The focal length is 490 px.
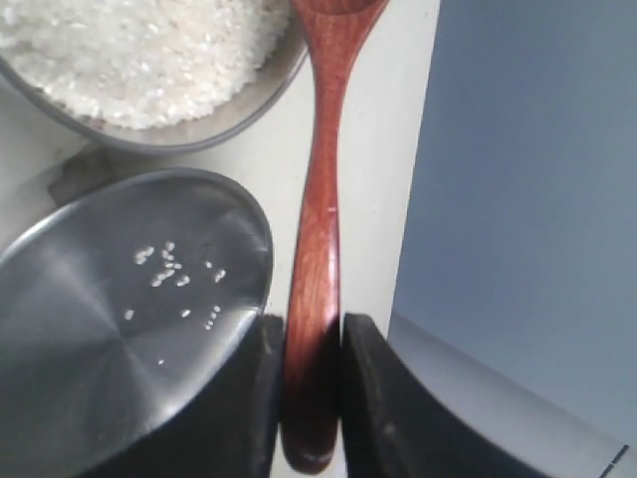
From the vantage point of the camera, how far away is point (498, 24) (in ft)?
2.16

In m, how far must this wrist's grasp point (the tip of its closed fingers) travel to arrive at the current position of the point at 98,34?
0.10

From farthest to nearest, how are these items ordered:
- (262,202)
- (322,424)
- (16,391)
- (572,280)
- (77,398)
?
(572,280), (262,202), (77,398), (16,391), (322,424)

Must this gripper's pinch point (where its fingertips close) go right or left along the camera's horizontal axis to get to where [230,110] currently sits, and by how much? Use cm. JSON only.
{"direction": "left", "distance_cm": 3.0}

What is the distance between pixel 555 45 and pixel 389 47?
14.28 inches

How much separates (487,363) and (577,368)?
174mm

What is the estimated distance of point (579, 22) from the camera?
602 millimetres

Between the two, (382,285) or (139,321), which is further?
(382,285)

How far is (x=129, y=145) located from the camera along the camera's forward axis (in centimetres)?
13.8

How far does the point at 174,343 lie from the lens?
292mm

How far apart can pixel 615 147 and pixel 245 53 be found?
630 mm

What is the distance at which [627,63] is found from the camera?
593 millimetres

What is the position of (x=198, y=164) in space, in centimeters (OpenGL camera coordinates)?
(-6.2, 2.9, -25.7)

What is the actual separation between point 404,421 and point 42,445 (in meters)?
0.23

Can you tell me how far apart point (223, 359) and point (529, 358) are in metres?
0.76

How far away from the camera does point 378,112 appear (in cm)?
40.7

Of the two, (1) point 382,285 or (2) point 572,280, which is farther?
(2) point 572,280

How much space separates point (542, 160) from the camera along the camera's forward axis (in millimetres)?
717

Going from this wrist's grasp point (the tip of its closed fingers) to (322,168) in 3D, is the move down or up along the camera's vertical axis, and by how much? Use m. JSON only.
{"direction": "up", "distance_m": 0.045}

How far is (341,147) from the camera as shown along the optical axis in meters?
0.38

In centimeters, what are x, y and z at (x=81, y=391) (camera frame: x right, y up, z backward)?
(-11.8, -8.6, -24.8)

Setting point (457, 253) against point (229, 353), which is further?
point (457, 253)

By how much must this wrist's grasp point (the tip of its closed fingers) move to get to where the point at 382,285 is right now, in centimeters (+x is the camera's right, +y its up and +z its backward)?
(8.2, -4.9, -48.2)

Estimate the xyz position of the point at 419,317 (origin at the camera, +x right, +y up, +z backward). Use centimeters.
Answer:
(21.9, -20.8, -104.9)

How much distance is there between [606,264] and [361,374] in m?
0.77

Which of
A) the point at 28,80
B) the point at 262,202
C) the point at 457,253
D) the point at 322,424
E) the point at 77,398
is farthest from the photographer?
the point at 457,253

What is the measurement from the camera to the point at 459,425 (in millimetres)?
73
